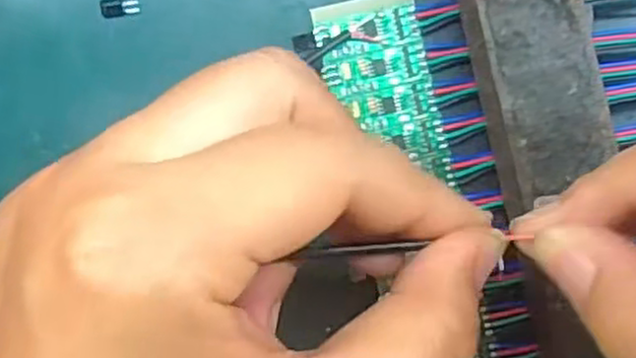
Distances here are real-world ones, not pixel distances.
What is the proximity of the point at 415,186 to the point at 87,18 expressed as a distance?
0.144 meters

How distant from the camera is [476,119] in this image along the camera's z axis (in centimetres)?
23.2

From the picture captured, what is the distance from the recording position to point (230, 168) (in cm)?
12.5

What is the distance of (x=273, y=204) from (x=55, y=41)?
0.148 m

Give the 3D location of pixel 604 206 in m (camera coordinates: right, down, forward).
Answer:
(0.062, 0.006, 0.160)

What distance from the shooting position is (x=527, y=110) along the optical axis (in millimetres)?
212

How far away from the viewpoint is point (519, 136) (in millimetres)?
213

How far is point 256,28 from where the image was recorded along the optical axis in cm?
24.6

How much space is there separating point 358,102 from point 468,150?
0.038m

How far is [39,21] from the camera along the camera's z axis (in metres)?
0.243

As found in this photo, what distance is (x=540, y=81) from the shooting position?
0.212 m

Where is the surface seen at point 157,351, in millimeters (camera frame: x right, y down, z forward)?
(-25, 26, 117)

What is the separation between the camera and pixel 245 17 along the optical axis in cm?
24.6

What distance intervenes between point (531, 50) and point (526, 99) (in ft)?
0.046

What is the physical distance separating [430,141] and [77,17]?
121mm

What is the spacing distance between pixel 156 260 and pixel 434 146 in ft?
0.439

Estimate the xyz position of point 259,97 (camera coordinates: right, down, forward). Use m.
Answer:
(-0.011, -0.016, 0.146)

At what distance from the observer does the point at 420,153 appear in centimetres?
23.1
